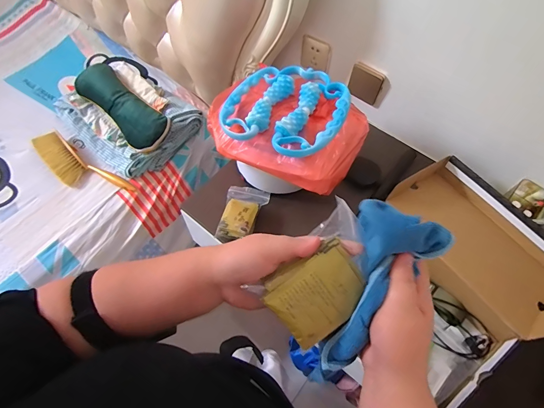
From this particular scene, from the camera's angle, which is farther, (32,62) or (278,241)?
(32,62)

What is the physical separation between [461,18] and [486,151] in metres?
0.32

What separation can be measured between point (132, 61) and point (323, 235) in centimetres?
129.9

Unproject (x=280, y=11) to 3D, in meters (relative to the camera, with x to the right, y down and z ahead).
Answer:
(0.019, -0.419, 0.683)

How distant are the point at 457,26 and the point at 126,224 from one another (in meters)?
1.03

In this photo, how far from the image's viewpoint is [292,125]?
566mm

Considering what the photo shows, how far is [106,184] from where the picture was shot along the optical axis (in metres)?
0.99

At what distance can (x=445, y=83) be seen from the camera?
793 mm

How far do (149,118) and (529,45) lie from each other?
3.308 feet

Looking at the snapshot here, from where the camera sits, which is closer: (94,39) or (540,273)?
(540,273)

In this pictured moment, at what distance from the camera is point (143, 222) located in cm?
97.9

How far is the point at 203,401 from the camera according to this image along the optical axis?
464 millimetres

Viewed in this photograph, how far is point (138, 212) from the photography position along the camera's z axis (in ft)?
3.18

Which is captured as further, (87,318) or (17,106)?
(17,106)

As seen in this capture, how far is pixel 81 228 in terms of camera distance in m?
0.92

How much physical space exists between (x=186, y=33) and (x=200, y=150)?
0.35m

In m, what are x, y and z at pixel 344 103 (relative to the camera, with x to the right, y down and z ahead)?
(0.137, -0.189, 0.592)

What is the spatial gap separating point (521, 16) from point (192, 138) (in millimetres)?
933

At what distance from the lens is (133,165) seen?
3.160 feet

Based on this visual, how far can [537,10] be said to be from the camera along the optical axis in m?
0.69

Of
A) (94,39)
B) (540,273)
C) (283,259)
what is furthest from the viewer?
(94,39)

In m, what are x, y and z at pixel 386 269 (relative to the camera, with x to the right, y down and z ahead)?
(0.100, 0.058, 0.276)

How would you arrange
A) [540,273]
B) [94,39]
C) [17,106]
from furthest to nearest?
[94,39] → [17,106] → [540,273]
